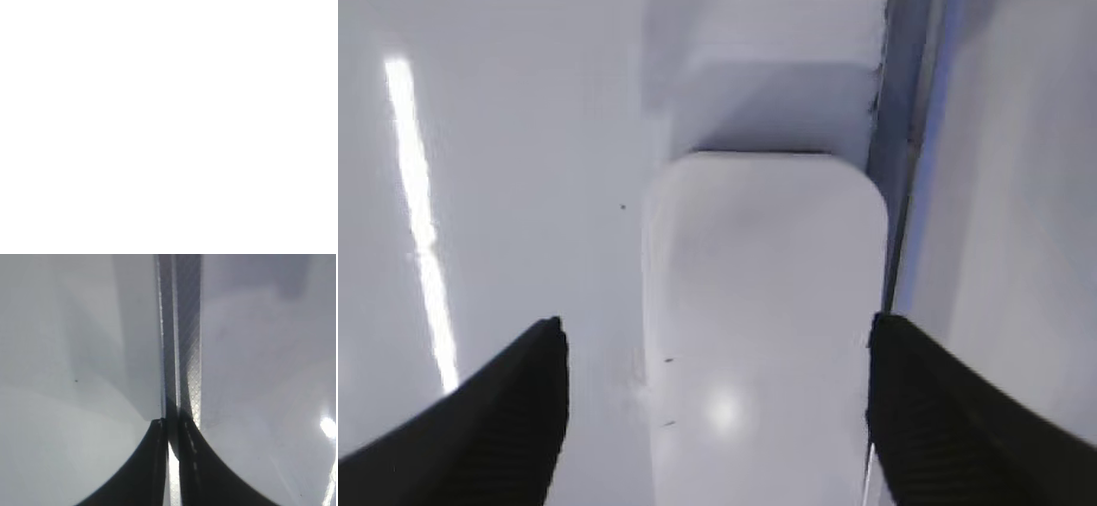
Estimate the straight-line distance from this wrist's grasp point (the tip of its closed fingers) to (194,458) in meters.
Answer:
0.037

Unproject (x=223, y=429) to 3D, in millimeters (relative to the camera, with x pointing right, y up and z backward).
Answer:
(30, -32, -143)

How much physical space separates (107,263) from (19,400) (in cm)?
7.7

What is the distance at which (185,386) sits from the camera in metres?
0.130

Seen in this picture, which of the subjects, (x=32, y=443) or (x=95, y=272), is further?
(x=32, y=443)

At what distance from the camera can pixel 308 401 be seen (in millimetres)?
143

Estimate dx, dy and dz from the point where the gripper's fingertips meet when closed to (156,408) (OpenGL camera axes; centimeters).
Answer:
(-0.9, 1.6, -1.4)

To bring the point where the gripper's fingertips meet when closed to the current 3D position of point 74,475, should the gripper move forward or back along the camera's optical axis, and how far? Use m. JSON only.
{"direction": "forward", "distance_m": 0.026}

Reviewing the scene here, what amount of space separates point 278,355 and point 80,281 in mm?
99

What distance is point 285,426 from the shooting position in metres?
0.149

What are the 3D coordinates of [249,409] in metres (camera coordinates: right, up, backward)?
(0.045, -0.021, -0.142)

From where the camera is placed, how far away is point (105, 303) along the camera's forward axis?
0.364 ft

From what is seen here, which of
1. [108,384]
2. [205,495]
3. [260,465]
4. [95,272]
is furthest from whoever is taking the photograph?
[260,465]

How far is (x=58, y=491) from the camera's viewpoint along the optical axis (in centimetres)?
14.9

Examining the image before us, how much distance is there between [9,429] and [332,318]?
168 millimetres

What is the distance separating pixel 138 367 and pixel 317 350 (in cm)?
9.1

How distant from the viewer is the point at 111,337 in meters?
0.117

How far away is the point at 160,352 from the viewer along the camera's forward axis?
4.91 inches

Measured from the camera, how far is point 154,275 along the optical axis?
111mm

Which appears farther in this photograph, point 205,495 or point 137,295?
point 137,295

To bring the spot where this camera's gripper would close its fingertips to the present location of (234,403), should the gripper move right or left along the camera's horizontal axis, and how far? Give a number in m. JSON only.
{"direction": "right", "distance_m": 0.033}

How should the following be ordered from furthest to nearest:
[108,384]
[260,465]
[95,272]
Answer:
[260,465] → [108,384] → [95,272]

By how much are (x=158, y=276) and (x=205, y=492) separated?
0.086m

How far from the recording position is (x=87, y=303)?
11.0 centimetres

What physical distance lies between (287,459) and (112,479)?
12.4 centimetres

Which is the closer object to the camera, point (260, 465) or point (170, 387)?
point (170, 387)

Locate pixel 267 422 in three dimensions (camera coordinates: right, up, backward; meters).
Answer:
(0.056, -0.029, -0.146)
